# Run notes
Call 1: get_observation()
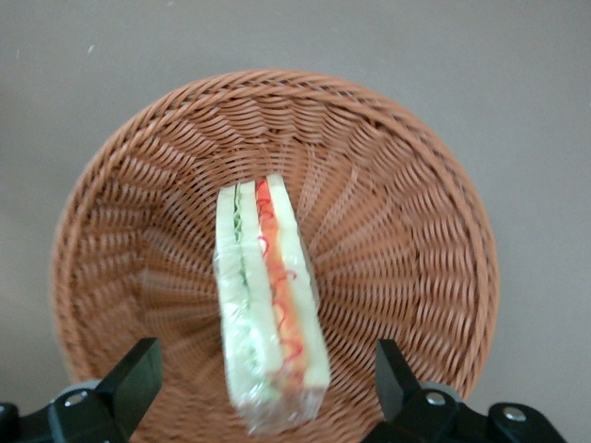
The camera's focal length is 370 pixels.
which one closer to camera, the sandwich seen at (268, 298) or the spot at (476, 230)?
the sandwich seen at (268, 298)
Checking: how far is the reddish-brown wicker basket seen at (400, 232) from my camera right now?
0.274 m
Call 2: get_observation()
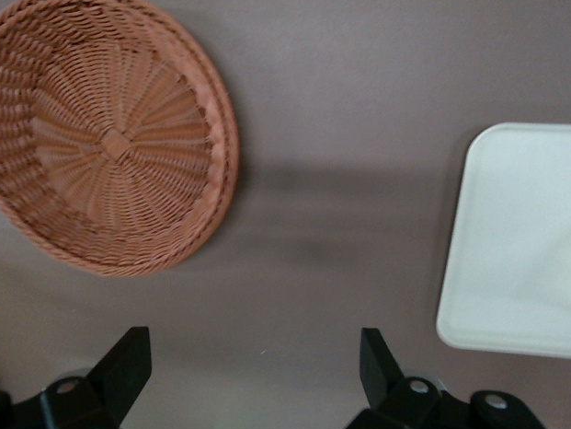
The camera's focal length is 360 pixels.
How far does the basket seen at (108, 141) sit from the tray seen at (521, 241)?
0.480 m
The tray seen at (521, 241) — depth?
0.396 m
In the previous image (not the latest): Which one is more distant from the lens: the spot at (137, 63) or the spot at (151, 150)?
the spot at (137, 63)
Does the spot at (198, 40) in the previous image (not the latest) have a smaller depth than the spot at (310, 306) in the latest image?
yep
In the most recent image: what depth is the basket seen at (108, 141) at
0.405 m
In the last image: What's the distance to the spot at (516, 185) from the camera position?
0.378 m
